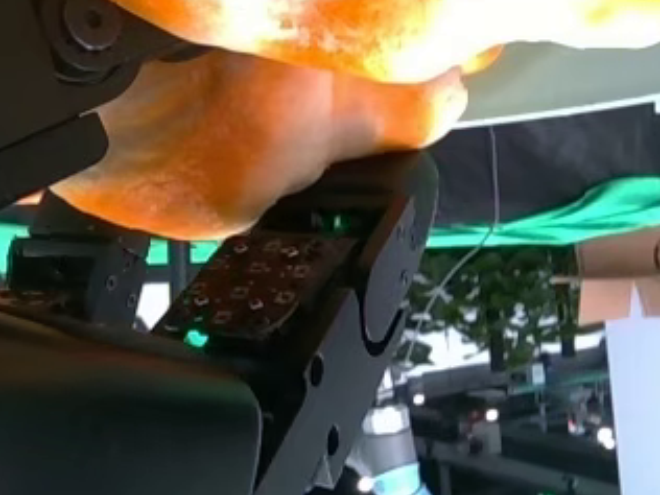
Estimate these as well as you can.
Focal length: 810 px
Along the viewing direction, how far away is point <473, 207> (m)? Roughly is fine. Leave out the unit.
1.07
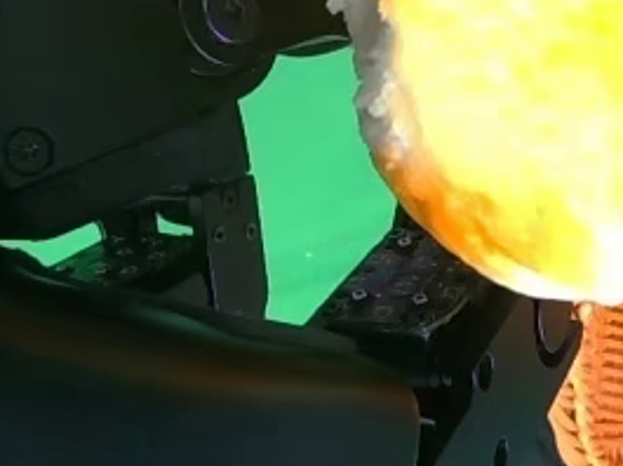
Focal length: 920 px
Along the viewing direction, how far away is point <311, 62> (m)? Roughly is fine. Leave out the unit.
0.25
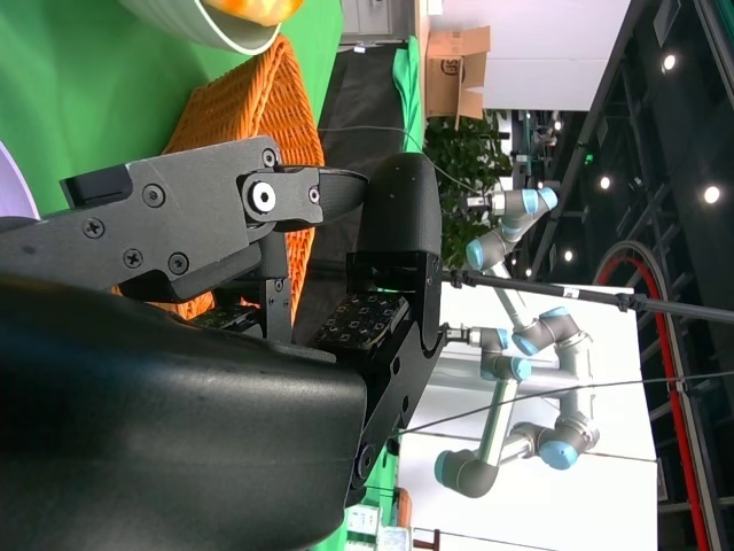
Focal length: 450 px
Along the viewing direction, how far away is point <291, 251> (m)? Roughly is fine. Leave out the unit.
0.49
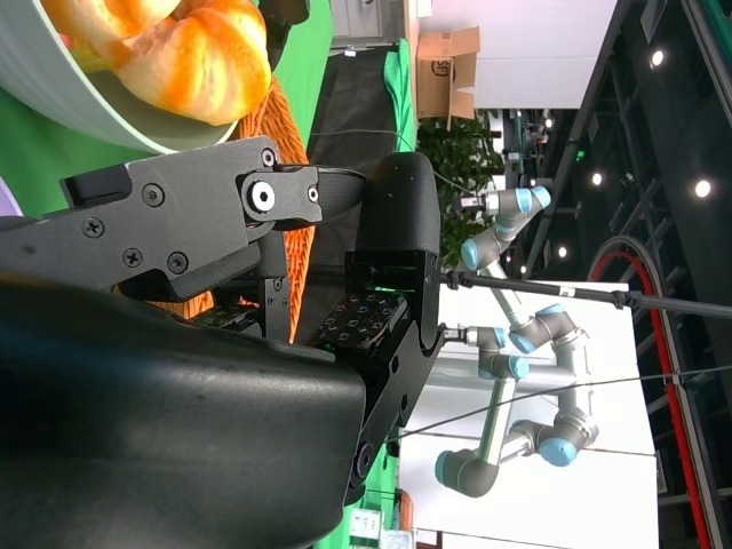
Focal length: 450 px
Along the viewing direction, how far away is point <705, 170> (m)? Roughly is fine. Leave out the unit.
3.75
